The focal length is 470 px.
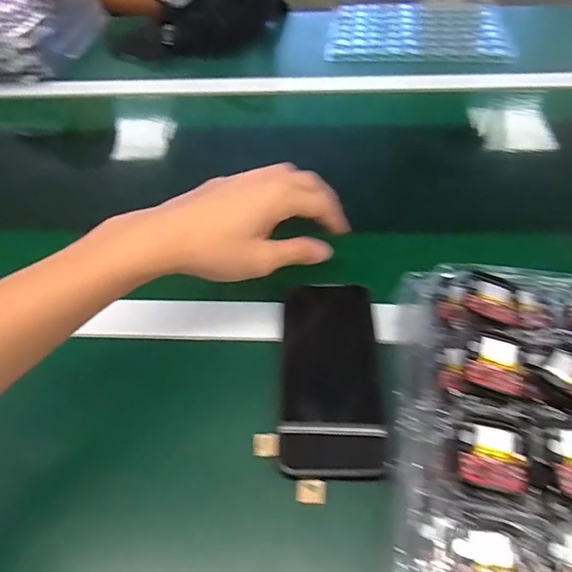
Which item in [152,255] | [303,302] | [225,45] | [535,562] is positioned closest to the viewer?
[535,562]

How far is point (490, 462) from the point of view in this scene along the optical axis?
250mm

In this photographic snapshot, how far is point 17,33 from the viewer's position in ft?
2.324

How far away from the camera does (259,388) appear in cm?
38.3

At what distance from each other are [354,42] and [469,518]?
0.763 meters

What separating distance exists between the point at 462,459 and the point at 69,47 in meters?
0.869

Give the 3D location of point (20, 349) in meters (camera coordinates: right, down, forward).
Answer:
(-0.148, 0.035, 0.262)

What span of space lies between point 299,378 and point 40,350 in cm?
17.9

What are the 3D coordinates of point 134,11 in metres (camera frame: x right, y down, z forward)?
(-0.303, -0.547, 0.925)

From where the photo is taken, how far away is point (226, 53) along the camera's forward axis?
0.856 metres

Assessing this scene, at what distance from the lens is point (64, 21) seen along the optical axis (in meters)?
0.806

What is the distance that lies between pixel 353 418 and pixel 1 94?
0.800 m

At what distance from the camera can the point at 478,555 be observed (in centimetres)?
23.5

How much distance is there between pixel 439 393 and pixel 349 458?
0.076 m

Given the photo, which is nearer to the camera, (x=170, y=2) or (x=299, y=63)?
(x=170, y=2)

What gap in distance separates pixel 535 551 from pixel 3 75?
0.899 m

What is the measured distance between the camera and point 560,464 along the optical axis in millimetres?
247

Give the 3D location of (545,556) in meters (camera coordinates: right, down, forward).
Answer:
(0.129, 0.135, 0.233)

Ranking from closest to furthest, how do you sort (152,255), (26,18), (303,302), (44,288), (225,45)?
(44,288) → (152,255) → (303,302) → (26,18) → (225,45)

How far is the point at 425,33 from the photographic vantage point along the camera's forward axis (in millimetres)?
805

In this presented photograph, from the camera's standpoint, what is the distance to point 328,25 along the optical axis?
86.4cm

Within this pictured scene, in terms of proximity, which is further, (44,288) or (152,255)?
(152,255)

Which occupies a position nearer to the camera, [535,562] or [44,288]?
[535,562]
